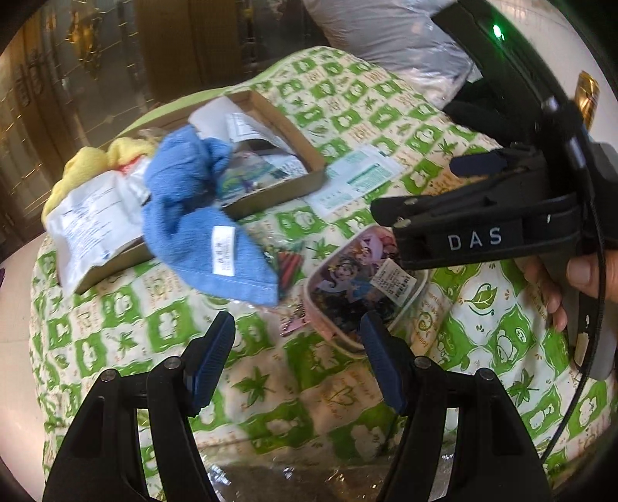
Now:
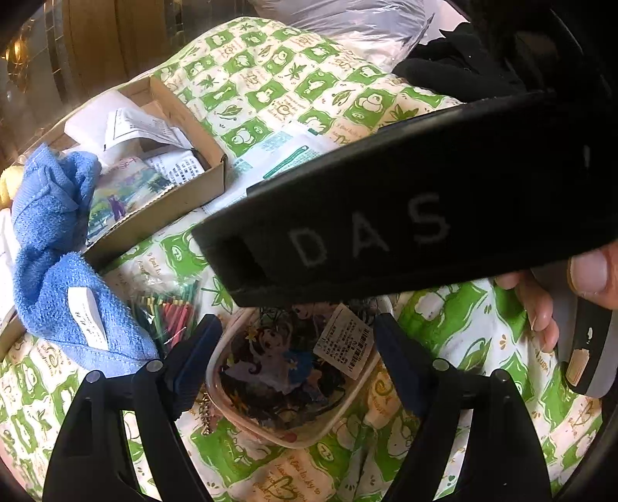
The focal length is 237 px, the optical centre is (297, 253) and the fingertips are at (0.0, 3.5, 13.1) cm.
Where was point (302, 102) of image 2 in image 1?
[374, 129]
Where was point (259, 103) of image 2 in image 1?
[341, 126]
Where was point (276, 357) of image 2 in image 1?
[346, 281]
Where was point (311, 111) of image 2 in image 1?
[381, 137]
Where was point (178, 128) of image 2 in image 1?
[279, 137]
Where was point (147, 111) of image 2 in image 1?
[254, 118]
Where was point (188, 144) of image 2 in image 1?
[291, 150]
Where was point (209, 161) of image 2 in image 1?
[311, 165]
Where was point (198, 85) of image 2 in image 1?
[290, 104]
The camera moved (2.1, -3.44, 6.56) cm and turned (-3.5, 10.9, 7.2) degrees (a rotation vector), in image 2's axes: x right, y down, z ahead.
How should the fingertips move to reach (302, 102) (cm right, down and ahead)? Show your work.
In image 1: (374, 129)
Lens distortion: too large to triangulate
Depth by eye ≈ 18.5 cm
Right of the camera ≈ 0.5 cm
Down from the camera ≈ -13.9 cm
Offset = (right, down, depth) - fingertips = (0.5, -13.9, 18.5) - (0.0, 3.5, 13.1) = (0.5, -17.4, 5.4) cm
Is that point where the fingertips would close? no
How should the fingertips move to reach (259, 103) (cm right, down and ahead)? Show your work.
In image 1: (341, 126)
Lens distortion: too large to triangulate
Depth by eye ≈ 19.1 cm
Right of the camera ≈ -3.6 cm
Down from the camera ≈ -14.3 cm
Offset = (right, down, depth) - fingertips = (-3.6, -14.3, 19.1) - (0.0, 3.5, 13.1) = (-3.6, -17.8, 6.0) cm
Is that point where the fingertips would close? no
